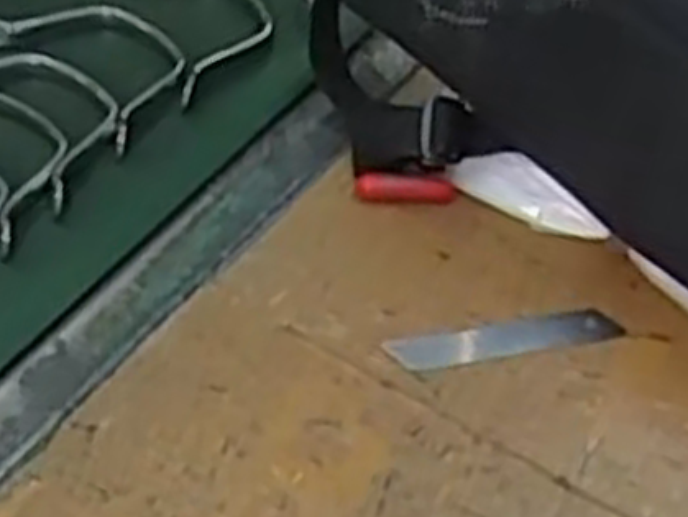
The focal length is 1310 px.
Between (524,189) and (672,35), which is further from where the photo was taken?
(524,189)

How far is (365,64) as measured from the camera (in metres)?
0.709

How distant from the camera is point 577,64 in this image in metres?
0.572

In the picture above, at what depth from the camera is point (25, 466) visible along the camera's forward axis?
0.520 m

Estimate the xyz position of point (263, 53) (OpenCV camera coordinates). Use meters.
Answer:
(-0.043, -0.109, 0.693)

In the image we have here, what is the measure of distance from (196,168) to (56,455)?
0.177 m

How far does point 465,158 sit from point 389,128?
1.72 inches

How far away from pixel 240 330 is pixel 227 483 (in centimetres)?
7.7

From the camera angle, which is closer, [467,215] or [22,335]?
[22,335]

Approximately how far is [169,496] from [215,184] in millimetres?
177

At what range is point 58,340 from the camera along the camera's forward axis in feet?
1.849

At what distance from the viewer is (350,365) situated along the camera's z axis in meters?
0.565

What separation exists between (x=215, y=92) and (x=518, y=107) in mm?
163

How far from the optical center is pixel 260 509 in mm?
514

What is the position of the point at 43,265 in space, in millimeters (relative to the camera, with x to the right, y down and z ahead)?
(-138, 3, 594)

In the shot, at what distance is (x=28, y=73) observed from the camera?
2.230ft

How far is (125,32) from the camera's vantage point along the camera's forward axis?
70.1cm

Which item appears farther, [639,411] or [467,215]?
[467,215]

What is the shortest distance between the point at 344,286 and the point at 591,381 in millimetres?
116

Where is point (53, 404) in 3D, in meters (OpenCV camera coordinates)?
(-0.122, 0.061, 0.541)

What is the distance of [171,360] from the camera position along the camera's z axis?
55.8cm
